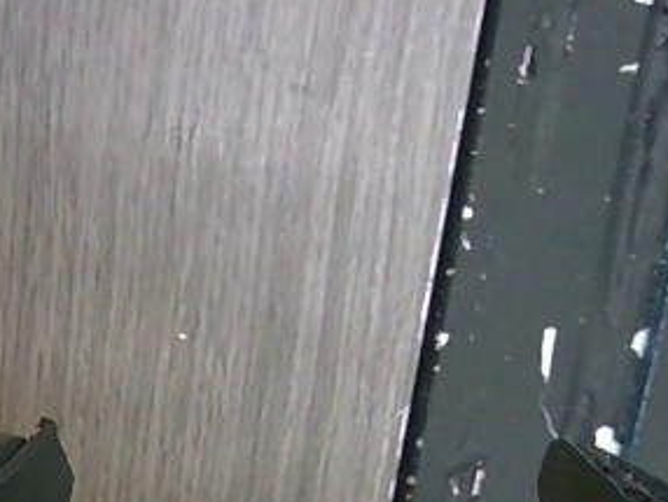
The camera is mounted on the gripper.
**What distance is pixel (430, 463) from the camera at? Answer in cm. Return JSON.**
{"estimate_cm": 22.7}

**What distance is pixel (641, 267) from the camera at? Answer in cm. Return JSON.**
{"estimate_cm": 23.7}

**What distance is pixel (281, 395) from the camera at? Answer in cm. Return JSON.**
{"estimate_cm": 21.3}

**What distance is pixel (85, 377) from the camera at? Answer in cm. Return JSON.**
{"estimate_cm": 19.9}

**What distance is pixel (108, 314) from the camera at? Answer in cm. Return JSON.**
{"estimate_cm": 19.8}

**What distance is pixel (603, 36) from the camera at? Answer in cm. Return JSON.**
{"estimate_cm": 22.4}

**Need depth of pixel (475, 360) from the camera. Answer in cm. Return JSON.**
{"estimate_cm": 22.7}

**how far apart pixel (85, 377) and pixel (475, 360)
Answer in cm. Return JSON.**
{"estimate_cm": 9.4}

